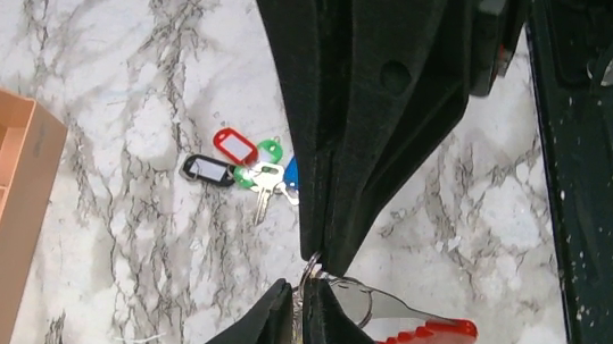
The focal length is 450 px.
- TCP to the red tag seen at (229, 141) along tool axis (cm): 22
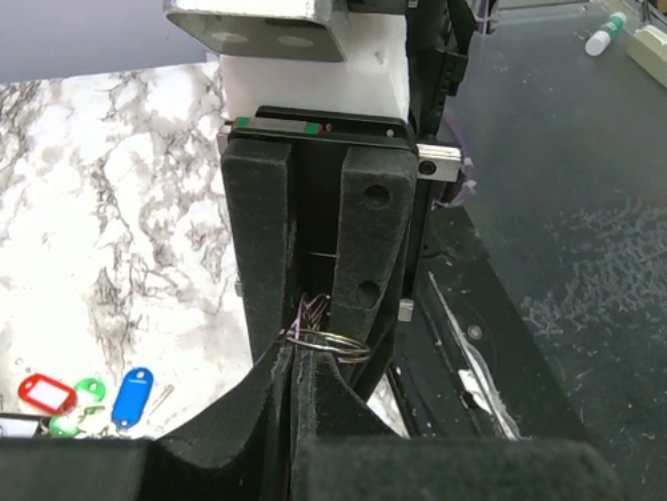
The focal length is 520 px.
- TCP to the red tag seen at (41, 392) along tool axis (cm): 10
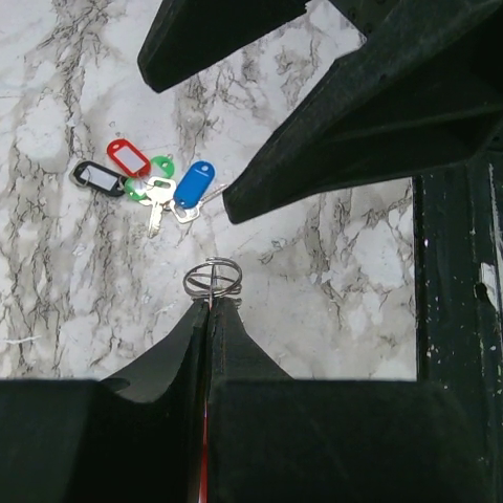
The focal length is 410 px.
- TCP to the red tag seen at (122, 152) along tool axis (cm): 22
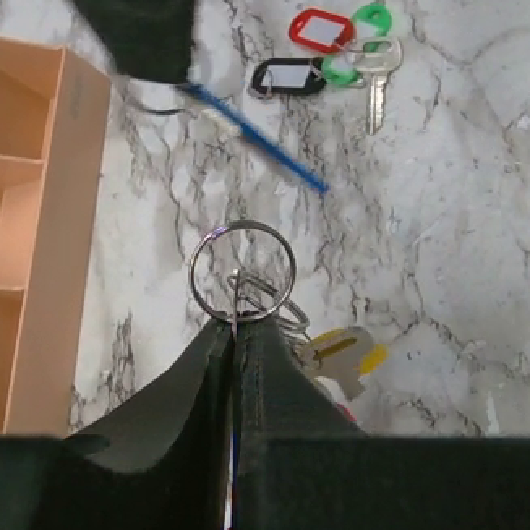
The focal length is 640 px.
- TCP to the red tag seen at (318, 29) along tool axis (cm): 23
